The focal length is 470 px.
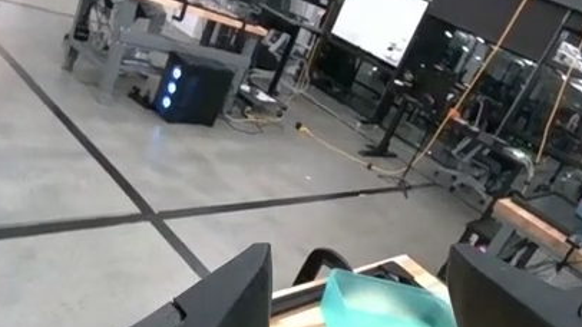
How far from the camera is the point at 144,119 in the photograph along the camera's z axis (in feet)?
10.887

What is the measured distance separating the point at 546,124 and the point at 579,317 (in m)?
4.558

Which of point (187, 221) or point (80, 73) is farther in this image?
point (80, 73)

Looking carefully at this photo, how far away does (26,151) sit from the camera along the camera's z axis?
238.0cm

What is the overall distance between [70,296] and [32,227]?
41.1 cm

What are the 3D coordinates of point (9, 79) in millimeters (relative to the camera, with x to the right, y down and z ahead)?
(-1776, -527, 3050)

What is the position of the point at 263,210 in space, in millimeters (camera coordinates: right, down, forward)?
(-165, 285, 2826)

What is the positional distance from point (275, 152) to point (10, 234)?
2214mm

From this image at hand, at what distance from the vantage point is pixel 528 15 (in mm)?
4118

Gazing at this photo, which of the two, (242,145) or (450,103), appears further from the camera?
(450,103)

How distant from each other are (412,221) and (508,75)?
67.96 inches

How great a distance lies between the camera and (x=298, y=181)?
3446 mm

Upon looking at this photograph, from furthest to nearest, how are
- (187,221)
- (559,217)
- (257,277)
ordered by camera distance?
(187,221), (559,217), (257,277)

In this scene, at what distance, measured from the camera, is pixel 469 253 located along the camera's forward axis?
95mm

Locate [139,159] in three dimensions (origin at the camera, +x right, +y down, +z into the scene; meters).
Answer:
(-0.880, -0.018, 2.774)

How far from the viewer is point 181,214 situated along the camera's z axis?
2.416 meters

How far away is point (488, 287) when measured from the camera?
8.2 cm

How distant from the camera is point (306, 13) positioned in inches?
156.80

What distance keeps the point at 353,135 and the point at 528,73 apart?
1878 mm

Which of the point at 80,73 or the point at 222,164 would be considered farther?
the point at 80,73

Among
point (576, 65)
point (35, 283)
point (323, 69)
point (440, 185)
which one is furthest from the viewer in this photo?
point (323, 69)

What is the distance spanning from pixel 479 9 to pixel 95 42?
3.372 metres

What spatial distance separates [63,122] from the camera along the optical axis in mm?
2810
